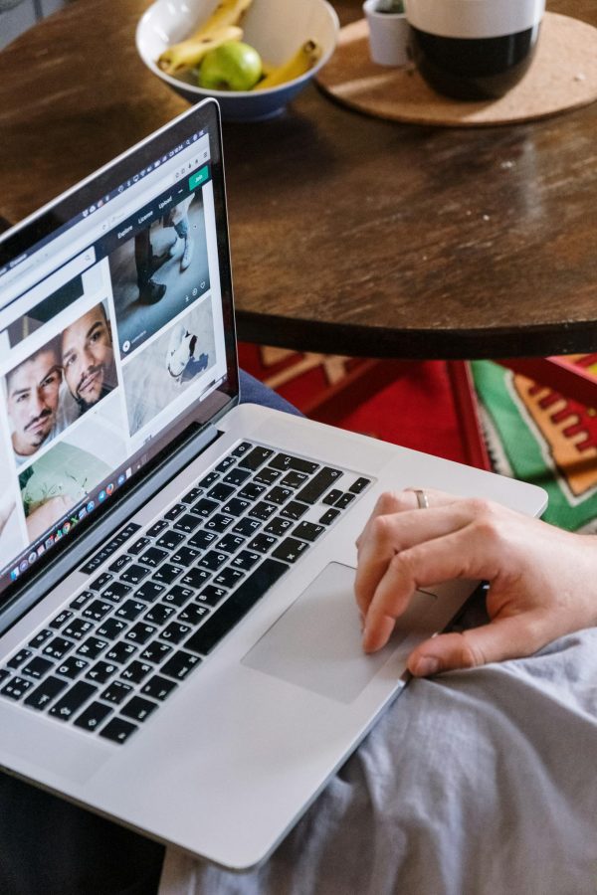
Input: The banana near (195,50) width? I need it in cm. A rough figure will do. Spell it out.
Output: Three centimetres.
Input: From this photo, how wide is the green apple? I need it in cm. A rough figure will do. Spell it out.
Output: Seven centimetres.
